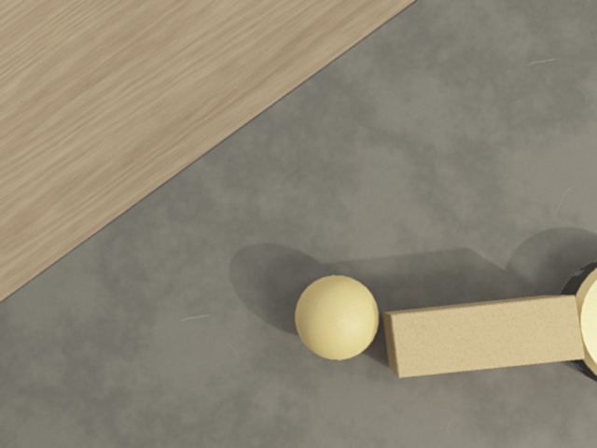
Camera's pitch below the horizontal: 83 degrees
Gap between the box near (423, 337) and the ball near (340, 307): 0.005 metres
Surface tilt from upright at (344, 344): 50 degrees
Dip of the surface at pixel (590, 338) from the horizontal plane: 0 degrees
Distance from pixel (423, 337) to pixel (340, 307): 0.053 metres
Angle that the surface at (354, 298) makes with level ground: 38 degrees
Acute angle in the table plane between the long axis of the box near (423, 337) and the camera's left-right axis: 6 degrees
